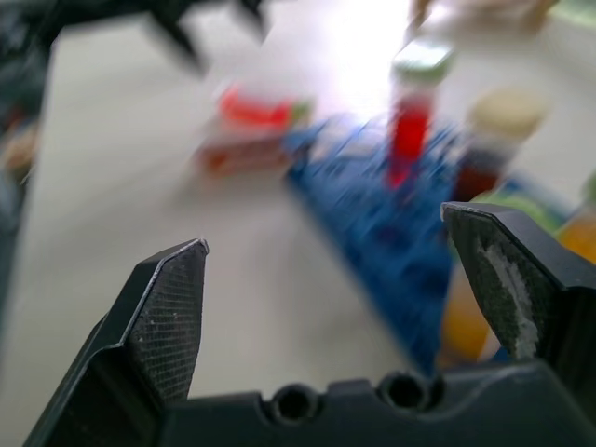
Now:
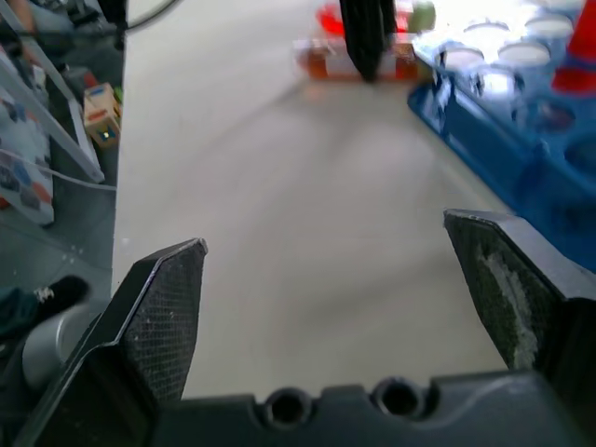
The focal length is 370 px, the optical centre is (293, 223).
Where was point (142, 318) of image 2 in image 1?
on the gripper
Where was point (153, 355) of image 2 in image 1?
on the gripper
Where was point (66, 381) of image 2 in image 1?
on the gripper
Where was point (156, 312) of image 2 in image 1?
on the gripper
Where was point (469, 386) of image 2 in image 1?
on the gripper
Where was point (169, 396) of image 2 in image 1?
on the gripper
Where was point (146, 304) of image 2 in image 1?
on the gripper
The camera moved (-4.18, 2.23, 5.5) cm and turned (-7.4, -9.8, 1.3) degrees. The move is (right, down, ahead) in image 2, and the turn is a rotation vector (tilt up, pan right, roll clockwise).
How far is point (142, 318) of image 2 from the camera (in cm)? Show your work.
Same point in image 1: it moves with the camera, so can't triangulate
Depth by eye ≈ 6.7 cm
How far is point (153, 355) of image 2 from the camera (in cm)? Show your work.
Same point in image 1: it moves with the camera, so can't triangulate
Depth by eye ≈ 6.9 cm
